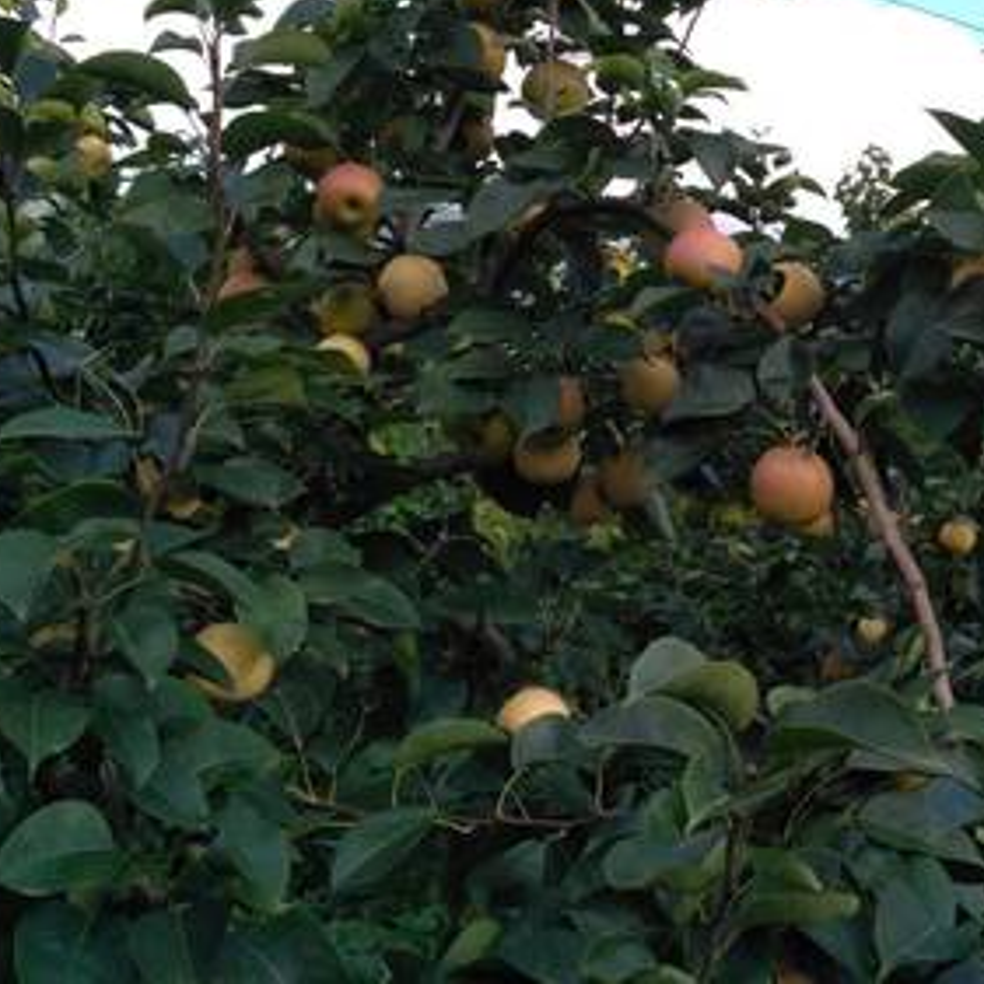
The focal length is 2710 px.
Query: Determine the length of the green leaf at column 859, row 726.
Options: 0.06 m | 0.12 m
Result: 0.12 m
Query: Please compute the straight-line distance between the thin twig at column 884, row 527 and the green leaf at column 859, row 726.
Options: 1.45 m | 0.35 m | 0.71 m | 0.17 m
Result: 0.71 m
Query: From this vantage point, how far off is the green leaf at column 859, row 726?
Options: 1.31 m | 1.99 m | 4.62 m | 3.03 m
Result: 1.99 m
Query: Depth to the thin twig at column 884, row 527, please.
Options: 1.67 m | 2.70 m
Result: 2.70 m
